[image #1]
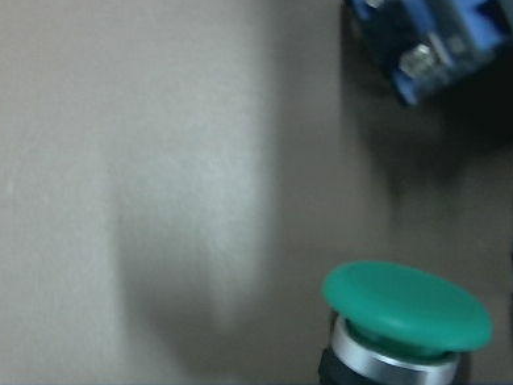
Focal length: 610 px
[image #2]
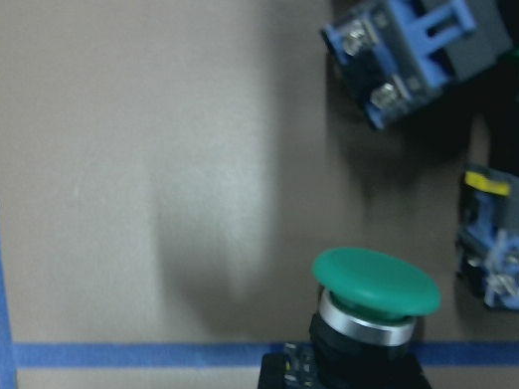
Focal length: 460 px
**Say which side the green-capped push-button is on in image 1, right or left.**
right

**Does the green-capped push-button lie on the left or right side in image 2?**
right

